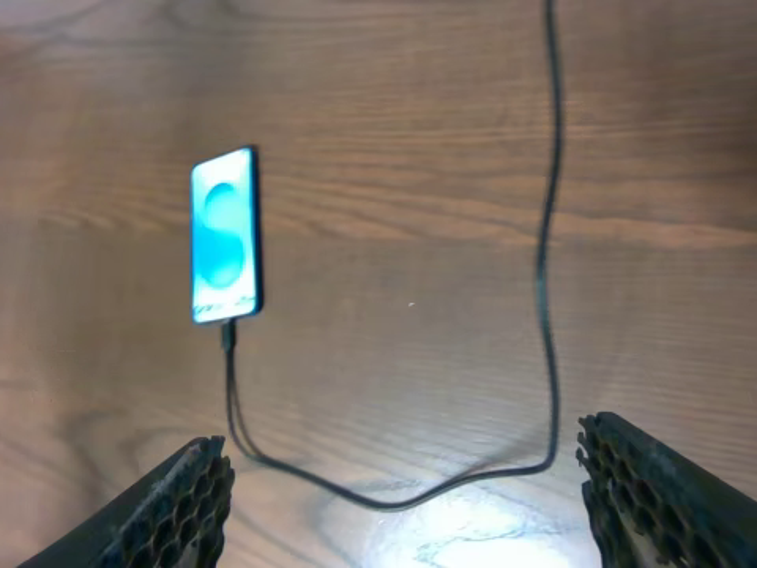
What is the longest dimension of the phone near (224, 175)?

15.6 cm

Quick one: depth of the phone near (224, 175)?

47.9 cm

